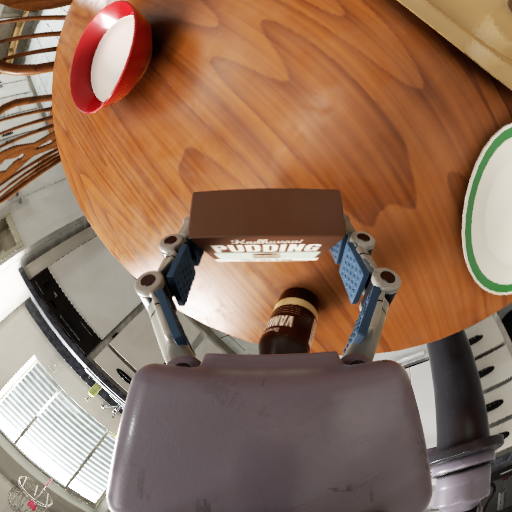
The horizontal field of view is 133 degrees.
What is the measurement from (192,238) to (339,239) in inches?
3.07

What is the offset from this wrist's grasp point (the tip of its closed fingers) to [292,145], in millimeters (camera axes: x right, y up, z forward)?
(26, 87, 43)

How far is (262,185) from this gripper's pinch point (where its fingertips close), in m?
0.093

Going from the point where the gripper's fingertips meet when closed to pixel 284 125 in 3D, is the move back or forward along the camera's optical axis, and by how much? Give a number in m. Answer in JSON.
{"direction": "forward", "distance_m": 0.035}

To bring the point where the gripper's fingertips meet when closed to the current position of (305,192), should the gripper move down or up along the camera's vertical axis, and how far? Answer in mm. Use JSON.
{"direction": "up", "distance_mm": 20}

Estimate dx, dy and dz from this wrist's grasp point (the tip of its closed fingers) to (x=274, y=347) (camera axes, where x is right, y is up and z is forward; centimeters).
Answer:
(1.0, -9.6, 4.8)

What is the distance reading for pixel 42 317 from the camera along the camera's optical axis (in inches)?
45.51

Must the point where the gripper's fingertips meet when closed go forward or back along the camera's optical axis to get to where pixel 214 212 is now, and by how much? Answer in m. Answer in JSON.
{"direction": "back", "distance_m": 0.027}

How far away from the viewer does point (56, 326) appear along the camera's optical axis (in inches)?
33.83

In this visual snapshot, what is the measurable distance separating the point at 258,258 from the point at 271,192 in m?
0.064

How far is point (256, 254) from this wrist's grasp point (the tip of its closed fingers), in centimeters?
1.9

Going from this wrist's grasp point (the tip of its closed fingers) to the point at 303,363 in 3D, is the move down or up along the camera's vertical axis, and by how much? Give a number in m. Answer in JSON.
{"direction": "down", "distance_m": 0.042}

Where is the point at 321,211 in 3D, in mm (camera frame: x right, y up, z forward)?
(34, 23, 110)

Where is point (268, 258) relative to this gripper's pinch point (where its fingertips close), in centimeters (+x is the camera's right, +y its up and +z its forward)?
(0.2, -1.5, 2.7)

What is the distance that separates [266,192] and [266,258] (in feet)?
0.209

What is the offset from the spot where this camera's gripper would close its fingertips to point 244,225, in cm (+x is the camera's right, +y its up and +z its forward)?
(-1.3, 0.2, -2.9)

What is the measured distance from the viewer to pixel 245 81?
163 mm

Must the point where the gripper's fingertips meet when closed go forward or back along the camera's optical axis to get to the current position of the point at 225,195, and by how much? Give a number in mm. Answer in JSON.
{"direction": "back", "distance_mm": 25}

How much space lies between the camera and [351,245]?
10.9 cm

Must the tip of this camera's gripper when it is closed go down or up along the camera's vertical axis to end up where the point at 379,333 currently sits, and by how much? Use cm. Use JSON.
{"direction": "down", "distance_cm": 4.4}
